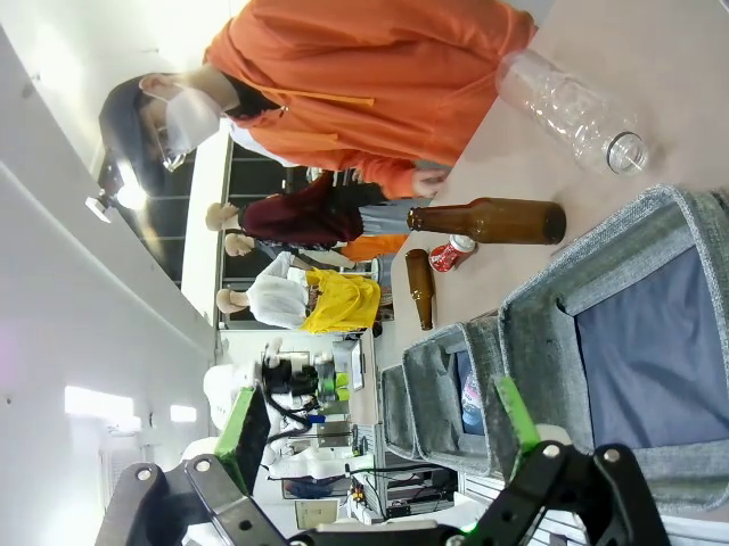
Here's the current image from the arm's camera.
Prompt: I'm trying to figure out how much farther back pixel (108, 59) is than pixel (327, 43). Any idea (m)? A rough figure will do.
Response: 2.3 metres, approximately.

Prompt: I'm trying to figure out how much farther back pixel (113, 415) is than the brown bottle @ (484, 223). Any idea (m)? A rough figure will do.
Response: 2.0 metres, approximately.

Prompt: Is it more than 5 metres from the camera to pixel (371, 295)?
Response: no

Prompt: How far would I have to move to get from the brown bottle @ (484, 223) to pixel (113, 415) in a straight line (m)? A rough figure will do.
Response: Estimated: 3.0 metres.

